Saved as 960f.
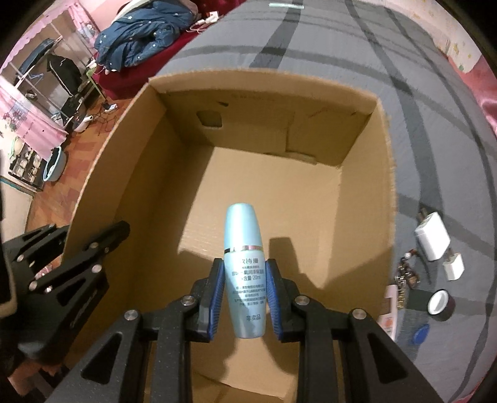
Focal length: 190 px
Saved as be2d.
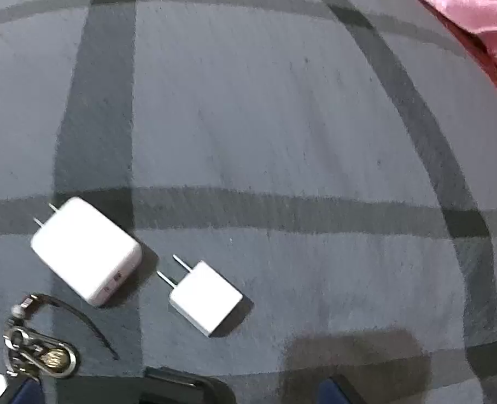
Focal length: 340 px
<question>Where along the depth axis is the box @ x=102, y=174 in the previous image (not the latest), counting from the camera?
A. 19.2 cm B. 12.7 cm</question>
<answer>B</answer>
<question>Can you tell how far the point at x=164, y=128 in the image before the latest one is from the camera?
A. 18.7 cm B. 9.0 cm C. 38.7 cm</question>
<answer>A</answer>
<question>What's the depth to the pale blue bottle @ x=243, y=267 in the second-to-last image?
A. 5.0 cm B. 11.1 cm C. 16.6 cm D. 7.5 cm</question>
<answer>B</answer>
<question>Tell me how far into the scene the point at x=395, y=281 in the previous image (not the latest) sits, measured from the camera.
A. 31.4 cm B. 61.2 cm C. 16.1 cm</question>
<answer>C</answer>
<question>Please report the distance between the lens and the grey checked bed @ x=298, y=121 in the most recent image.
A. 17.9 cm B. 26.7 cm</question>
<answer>B</answer>
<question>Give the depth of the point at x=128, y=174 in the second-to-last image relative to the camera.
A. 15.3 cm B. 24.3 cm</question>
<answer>A</answer>
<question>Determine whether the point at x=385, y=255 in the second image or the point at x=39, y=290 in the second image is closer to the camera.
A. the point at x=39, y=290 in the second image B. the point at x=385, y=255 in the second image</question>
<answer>A</answer>
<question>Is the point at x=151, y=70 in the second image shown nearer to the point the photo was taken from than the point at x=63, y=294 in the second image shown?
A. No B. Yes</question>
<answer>A</answer>
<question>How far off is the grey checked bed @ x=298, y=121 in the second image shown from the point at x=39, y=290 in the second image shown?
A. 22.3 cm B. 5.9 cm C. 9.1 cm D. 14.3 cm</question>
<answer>A</answer>
